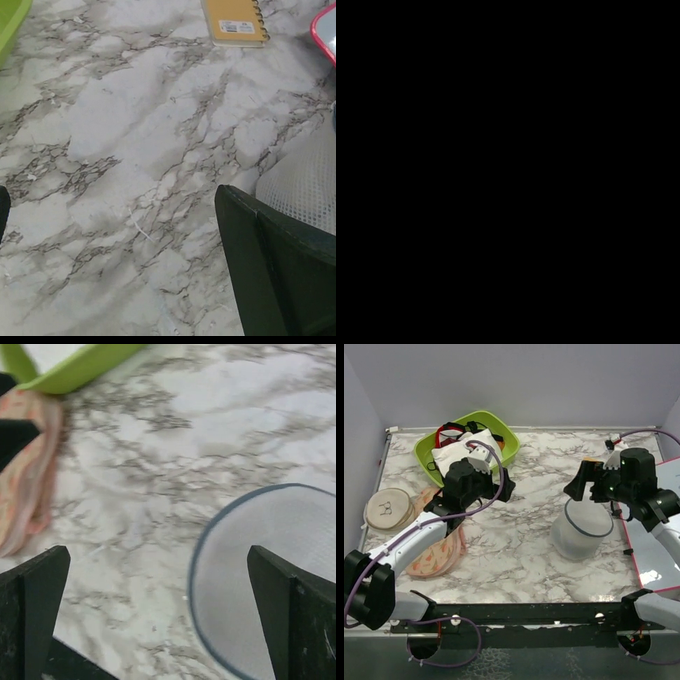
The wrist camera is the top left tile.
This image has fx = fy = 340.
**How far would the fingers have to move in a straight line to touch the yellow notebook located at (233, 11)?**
Distance is 41.6 centimetres.

